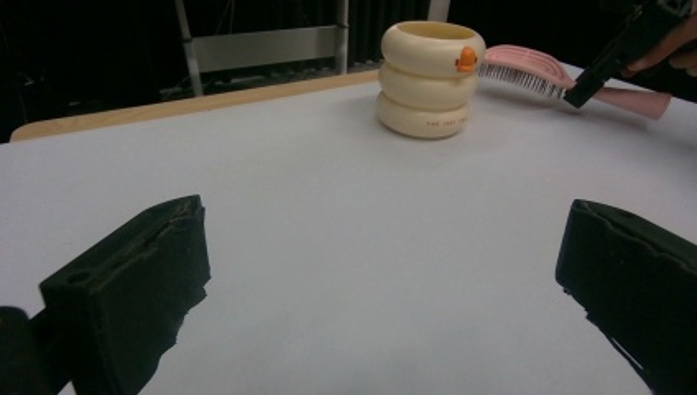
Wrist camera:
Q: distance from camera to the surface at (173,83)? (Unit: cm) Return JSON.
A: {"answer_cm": 188.1}
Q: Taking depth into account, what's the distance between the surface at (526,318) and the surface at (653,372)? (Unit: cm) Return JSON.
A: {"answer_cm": 15.3}
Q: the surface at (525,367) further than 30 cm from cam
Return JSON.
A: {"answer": false}
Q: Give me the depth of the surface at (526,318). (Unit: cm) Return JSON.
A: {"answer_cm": 20.7}
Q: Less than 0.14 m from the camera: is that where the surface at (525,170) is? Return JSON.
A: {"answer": false}
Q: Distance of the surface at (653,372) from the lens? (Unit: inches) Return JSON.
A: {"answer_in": 2.6}
